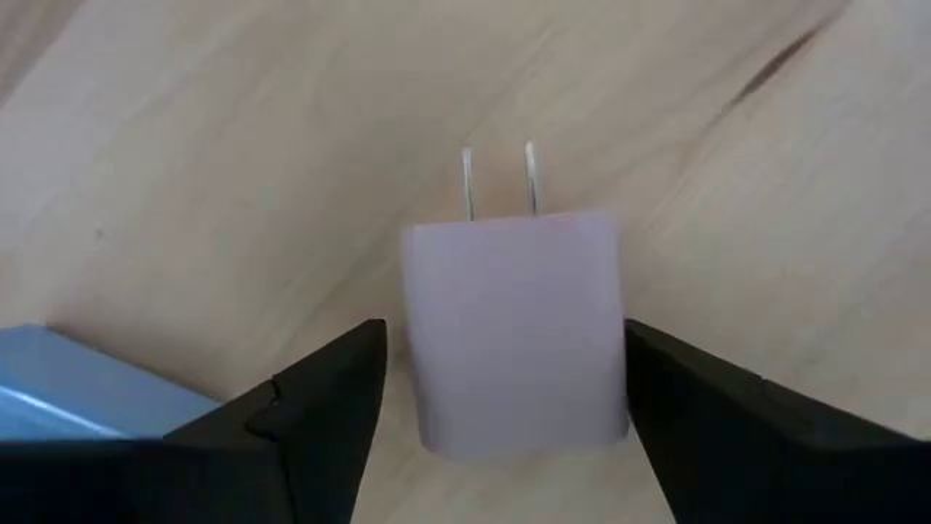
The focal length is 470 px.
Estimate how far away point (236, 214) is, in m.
0.113
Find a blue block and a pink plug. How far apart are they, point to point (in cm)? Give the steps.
Blue block: pixel (73, 393), depth ≈ 10.0 cm
Pink plug: pixel (512, 328), depth ≈ 8.8 cm
Gap in the image plane ≈ 9.4 cm
Depth gap = 10.0 − 8.8 = 1.2 cm
Straight-line distance = √(gap in the image plane² + depth gap²) = √(9.4² + 1.2²) = 9.5 cm
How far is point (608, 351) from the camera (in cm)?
8.8
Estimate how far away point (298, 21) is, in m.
0.110
